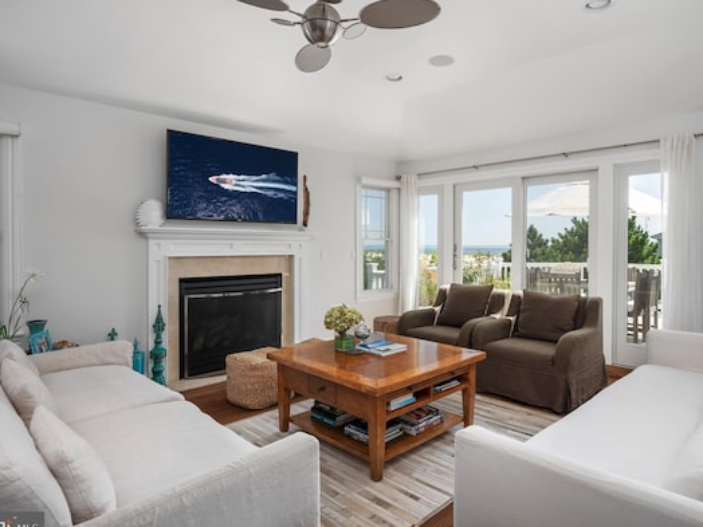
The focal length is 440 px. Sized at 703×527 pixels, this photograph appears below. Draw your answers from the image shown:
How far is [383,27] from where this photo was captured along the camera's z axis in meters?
2.02

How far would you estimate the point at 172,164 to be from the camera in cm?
404

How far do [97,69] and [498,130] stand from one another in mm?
3677

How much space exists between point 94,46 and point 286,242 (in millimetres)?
2375

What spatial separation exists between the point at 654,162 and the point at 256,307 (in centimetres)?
419

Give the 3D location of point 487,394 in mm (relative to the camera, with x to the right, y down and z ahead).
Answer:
(1147, 1100, 3664)

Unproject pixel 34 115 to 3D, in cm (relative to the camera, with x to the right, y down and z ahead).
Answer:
(-238, -112, 350)

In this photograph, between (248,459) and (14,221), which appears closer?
(248,459)

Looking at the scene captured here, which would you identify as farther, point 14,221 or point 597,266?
point 597,266

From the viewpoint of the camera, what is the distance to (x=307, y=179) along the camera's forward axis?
517 cm

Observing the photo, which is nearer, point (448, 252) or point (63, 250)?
point (63, 250)

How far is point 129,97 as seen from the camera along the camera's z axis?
371 centimetres

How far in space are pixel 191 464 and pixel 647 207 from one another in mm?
4463

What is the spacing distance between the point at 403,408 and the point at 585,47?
2829mm

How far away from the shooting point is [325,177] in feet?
17.5

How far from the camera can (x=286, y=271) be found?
4.94m

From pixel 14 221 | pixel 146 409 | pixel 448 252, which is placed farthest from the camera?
pixel 448 252

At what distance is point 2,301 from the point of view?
136 inches

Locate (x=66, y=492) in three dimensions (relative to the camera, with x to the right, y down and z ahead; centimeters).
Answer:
(-73, 59, 121)

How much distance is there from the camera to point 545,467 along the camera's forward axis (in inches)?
49.3

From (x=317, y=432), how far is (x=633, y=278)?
350cm

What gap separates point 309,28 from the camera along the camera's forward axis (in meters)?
2.11

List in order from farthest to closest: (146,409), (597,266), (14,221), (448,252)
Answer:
(448,252) → (597,266) → (14,221) → (146,409)
